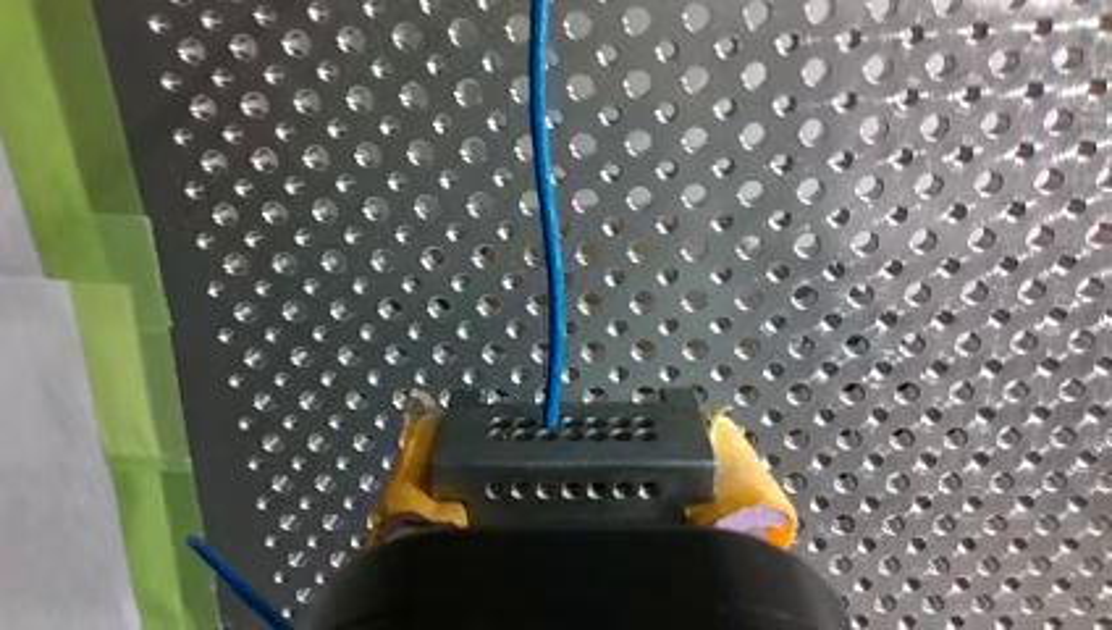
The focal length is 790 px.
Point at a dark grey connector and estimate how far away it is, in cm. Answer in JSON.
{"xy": [573, 460], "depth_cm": 11.4}
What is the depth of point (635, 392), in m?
0.32
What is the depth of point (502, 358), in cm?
31.8
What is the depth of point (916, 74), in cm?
26.6
